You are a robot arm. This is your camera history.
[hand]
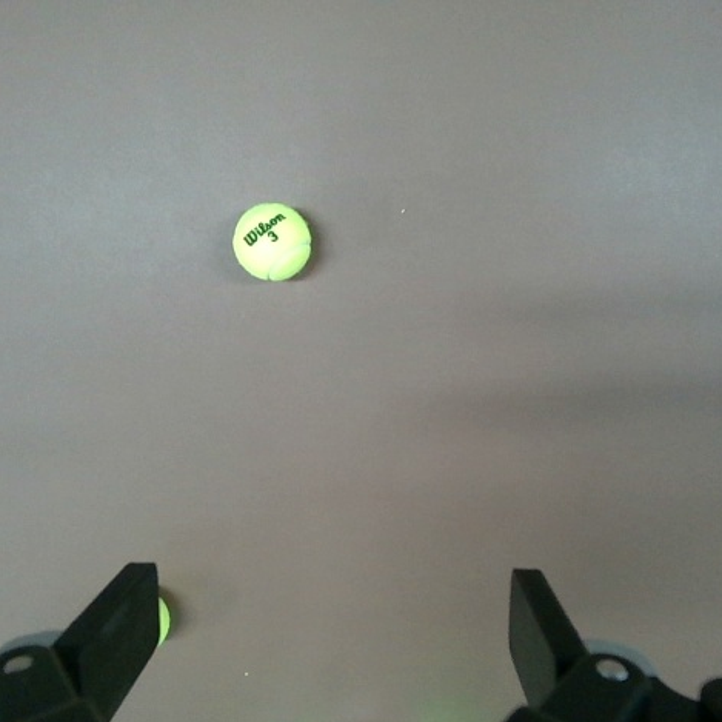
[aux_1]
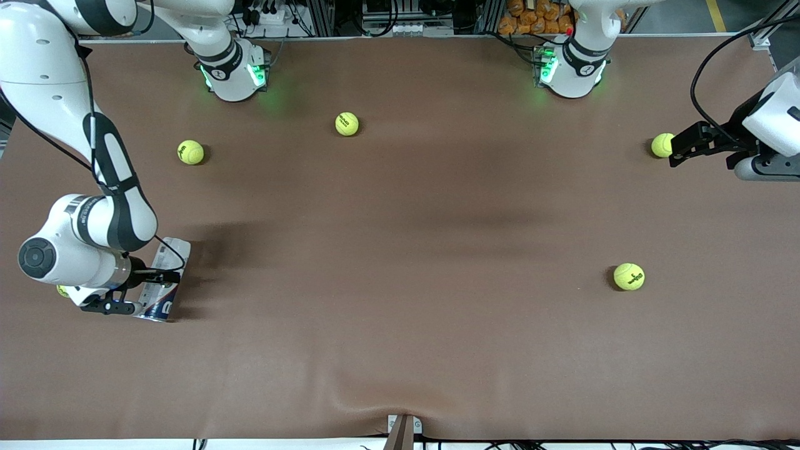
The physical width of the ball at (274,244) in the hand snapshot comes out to 7.0 cm.
